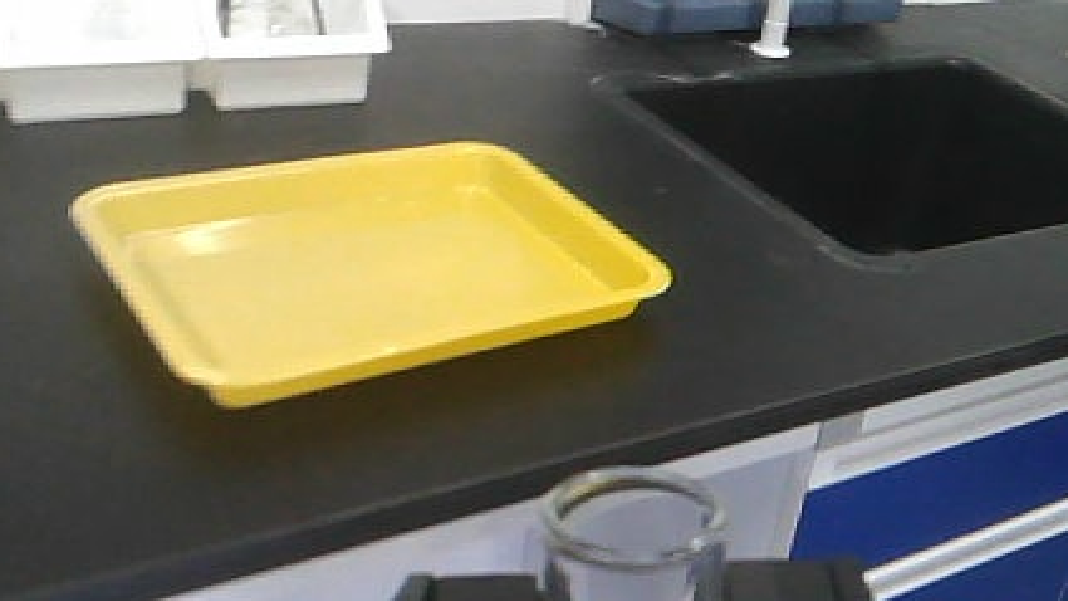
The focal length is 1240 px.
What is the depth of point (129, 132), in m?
1.008
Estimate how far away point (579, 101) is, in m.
1.216
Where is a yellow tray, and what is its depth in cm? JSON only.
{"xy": [310, 275], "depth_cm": 84.9}
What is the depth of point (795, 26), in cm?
151.9
